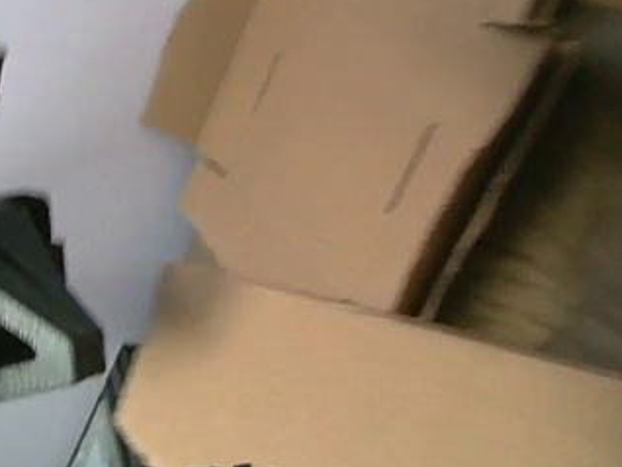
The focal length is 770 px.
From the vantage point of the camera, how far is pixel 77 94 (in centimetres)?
71.0

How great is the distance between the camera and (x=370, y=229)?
19.18 inches

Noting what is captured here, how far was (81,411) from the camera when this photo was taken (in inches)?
34.13

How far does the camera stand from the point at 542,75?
356 millimetres

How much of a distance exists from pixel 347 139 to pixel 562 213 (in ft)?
0.66

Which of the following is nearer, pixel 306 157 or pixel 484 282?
pixel 484 282

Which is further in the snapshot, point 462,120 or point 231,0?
point 231,0

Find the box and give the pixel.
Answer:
(536,452)

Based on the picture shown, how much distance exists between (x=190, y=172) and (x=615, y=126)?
1.643 feet

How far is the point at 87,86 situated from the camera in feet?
2.33

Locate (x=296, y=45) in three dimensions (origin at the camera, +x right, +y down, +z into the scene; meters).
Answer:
(-0.014, -0.160, 0.653)

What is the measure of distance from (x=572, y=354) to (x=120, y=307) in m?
0.58

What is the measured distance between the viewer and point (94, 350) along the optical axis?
21.3 centimetres

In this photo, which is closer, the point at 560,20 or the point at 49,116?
the point at 560,20

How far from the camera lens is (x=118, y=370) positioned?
82.0 centimetres

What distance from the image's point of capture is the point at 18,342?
236 mm

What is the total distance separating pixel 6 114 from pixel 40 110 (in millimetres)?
31

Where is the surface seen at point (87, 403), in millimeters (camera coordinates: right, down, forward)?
(-261, 198, 864)
